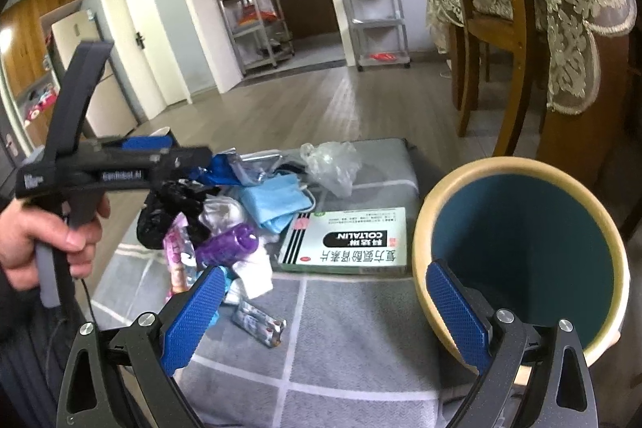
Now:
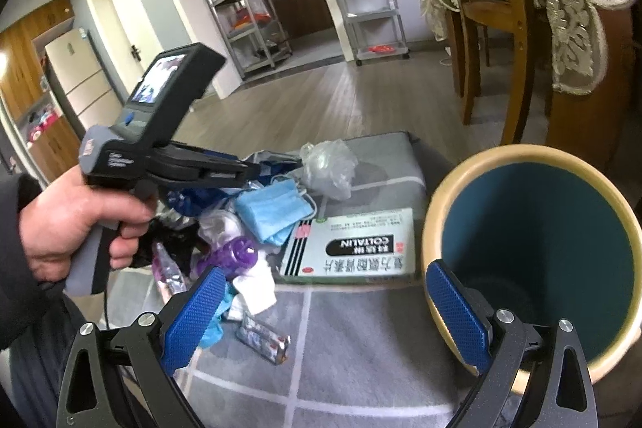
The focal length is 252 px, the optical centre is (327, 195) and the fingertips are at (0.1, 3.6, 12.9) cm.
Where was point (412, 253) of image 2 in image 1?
[404, 248]
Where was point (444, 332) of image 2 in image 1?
[439, 328]
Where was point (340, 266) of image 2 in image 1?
[337, 257]
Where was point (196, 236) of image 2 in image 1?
[197, 220]
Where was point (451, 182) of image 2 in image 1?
[443, 186]
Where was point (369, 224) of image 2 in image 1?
[364, 219]
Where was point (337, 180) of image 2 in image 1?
[342, 178]
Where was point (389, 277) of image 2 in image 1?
[382, 268]
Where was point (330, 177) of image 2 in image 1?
[336, 175]
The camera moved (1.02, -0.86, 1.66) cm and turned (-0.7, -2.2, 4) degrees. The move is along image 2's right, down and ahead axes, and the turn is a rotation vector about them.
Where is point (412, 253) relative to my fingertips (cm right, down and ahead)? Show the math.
Same point in image 1: (404, 248)
Lens distortion: too large to triangulate
Estimated depth ≈ 20.1 cm
Right of the camera ≈ 7.2 cm
Down from the camera ≈ 4.9 cm
Offset = (right, down, depth) - fingertips = (7.2, 4.9, 20.1) - (0.1, 3.6, 12.9) = (7.1, 1.3, 7.2) cm
Between the fingers? no
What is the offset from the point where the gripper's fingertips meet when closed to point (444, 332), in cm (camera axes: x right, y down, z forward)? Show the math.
Same point in image 1: (439, 328)
Lens distortion: too large to triangulate
Estimated depth ≈ 13.8 cm
Right of the camera ≈ 8.0 cm
Down from the camera ≈ 9.3 cm
Offset = (right, down, depth) - fingertips = (8.0, 9.3, 13.8) - (0.1, 3.6, 12.9) = (7.9, 5.7, 0.9) cm
Between the fingers? no
